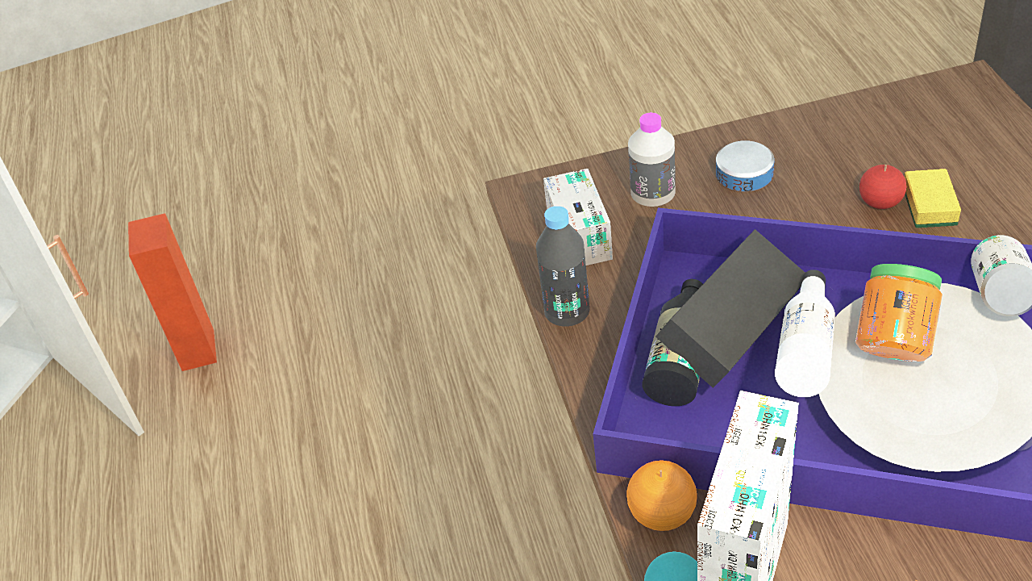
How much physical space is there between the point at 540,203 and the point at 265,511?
0.98 meters

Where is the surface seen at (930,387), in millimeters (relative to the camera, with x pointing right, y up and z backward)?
(493, -115, -1427)

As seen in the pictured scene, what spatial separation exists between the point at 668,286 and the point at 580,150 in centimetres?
149.6

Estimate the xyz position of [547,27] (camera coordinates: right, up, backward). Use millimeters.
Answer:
(93, 770, -3522)

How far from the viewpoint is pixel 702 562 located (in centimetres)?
116.7

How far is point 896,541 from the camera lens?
4.384ft

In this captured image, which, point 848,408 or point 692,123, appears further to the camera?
point 692,123

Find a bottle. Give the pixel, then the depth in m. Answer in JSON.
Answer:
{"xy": [651, 162], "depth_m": 1.714}

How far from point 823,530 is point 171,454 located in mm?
1593

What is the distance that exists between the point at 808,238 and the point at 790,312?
0.22 metres

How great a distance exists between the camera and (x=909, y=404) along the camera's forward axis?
1.42 m

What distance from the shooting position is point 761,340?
1.56 m

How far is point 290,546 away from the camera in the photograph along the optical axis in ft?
7.66

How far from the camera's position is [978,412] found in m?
1.40

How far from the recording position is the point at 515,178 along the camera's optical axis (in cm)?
185.2

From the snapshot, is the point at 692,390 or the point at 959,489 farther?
the point at 692,390

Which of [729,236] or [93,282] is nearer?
[729,236]

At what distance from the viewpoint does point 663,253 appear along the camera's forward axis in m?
1.70

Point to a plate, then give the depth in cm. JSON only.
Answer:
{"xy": [938, 392], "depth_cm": 142.1}
